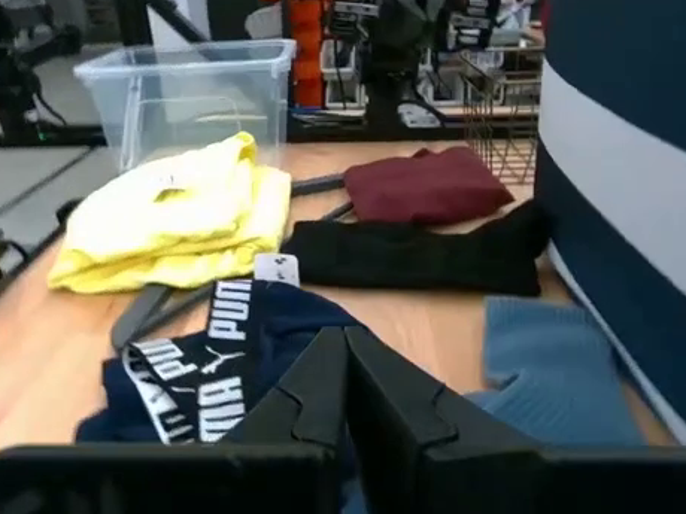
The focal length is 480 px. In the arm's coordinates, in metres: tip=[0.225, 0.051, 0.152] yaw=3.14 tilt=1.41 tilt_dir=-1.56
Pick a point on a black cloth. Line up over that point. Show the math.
Black cloth: pixel (369, 254)
Spot straight below the gripper: below the image
Offset right in the image ≈ 0.047 m
Offset up in the image ≈ 0.292 m
Image right, in the arm's axes = (cos(yaw), sin(yaw)) = (cos(3.14), sin(3.14)) = (-1.000, 0.002)
Image up, in the arm's axes = (-sin(yaw), cos(yaw)) = (-0.002, -1.000)
Move = offset right × image right + offset up × image up = 0.047 × (-1.000, 0.002) + 0.292 × (-0.002, -1.000) = (-0.048, -0.292) m
Goal = tip + move = (0.225, 0.051) + (-0.048, -0.292) = (0.177, -0.241) m
Length of the move = √((-0.048)² + (-0.292)²) = 0.296 m
Lined up before moving (within 0.02 m)? 0.296 ≥ 0.02, so no
